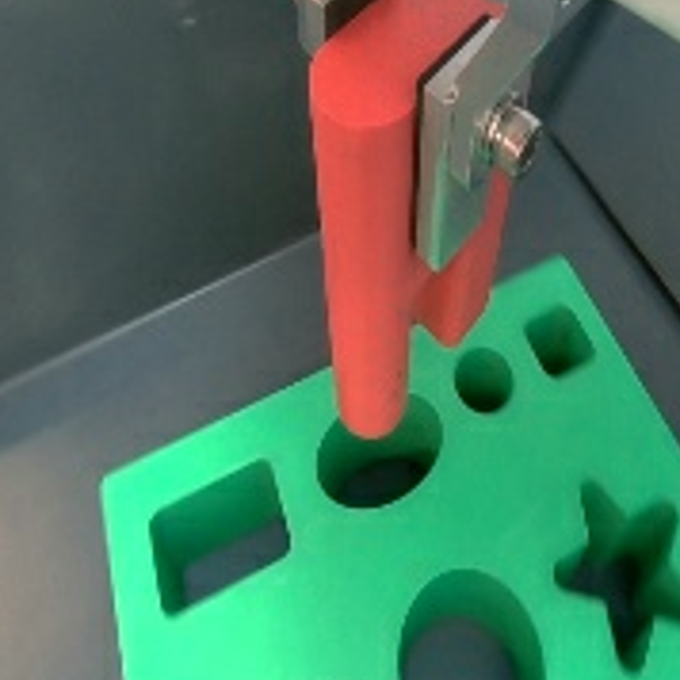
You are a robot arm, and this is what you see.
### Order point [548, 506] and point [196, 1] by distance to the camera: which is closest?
point [548, 506]

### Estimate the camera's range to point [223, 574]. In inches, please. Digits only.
11.2

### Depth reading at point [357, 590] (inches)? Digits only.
9.1

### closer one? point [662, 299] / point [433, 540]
point [433, 540]

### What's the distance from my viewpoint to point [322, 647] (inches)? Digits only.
8.8

